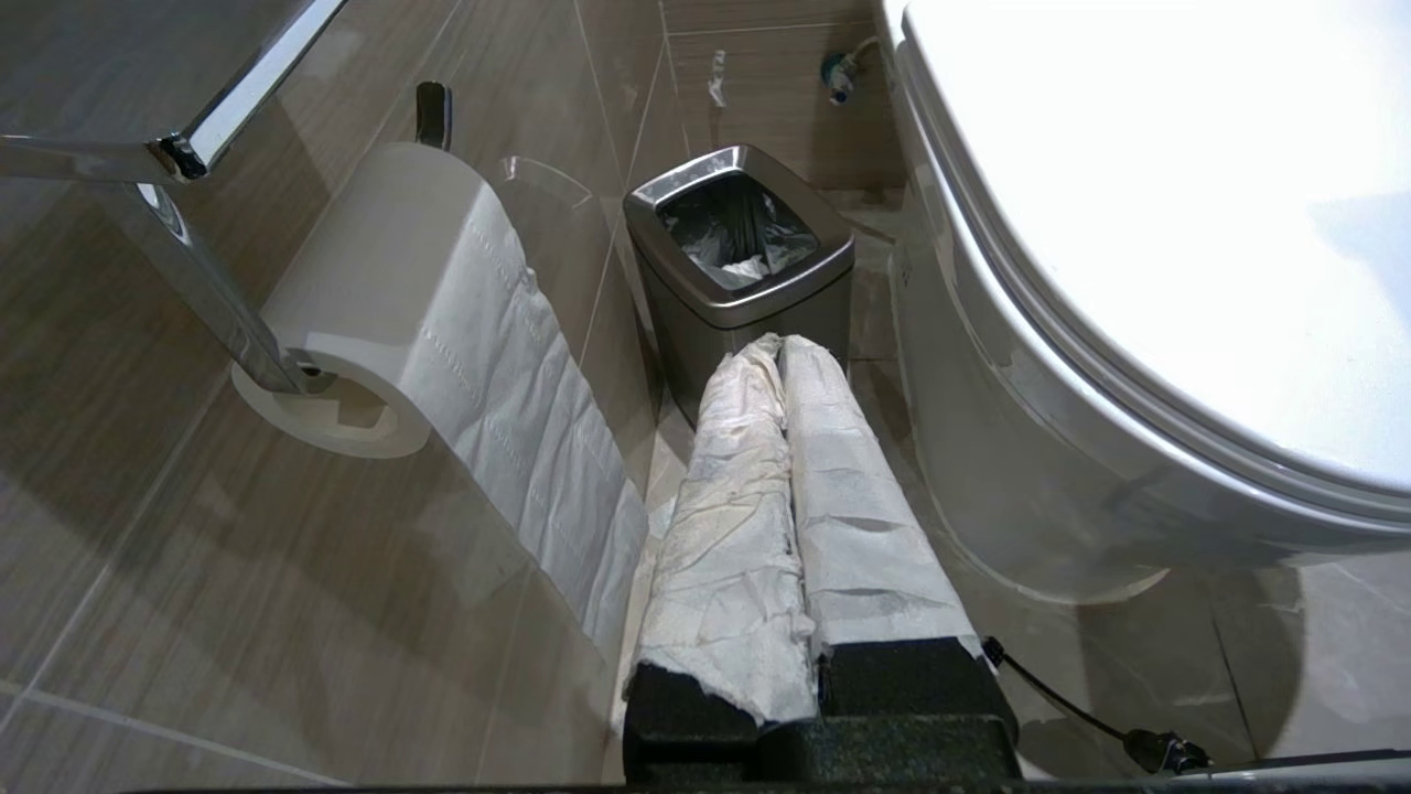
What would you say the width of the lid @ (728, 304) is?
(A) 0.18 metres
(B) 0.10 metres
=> A
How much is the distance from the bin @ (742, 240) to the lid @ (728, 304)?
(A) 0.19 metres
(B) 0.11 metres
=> A
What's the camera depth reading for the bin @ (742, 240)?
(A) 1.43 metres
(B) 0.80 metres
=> B
